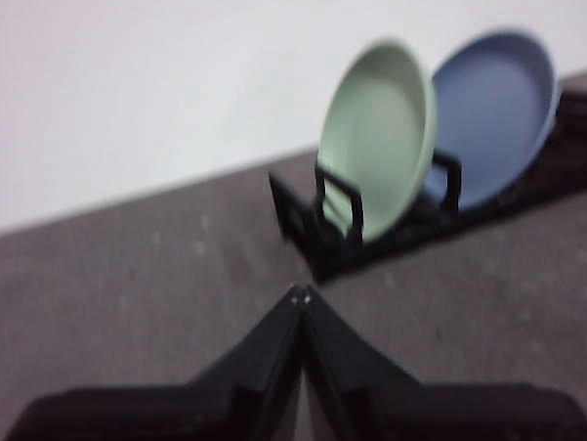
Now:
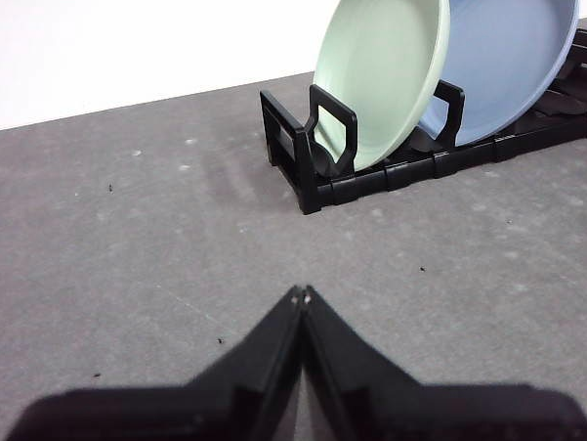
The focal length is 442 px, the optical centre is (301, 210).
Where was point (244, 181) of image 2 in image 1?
[258, 257]
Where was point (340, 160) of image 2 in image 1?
[348, 232]
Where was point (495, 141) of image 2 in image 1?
[497, 202]
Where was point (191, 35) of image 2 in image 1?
[204, 125]
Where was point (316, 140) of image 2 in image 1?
[325, 214]
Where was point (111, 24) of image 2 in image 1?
[131, 121]
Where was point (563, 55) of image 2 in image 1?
[549, 119]
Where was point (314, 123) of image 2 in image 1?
[320, 199]
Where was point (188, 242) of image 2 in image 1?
[206, 321]
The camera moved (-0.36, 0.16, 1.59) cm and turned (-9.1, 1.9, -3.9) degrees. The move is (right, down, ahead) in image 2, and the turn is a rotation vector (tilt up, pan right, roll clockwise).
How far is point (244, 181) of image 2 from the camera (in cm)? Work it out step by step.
Same point in image 1: (258, 257)
Lens distortion: small
Corrected for the turn = (258, 257) rotated by (9.1, -1.9, 3.9) degrees = (243, 183)
Disparity in y = 183 - 181 = 2 px, too small to triangulate
Estimated depth ≈ 44.8 cm
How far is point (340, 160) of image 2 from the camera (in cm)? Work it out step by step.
Same point in image 1: (348, 232)
Lens distortion: small
Corrected for the turn = (348, 232) rotated by (9.1, -1.9, 3.9) degrees = (334, 164)
Disparity in x = 334 - 340 = -6 px, too small to triangulate
Estimated depth ≈ 39.7 cm
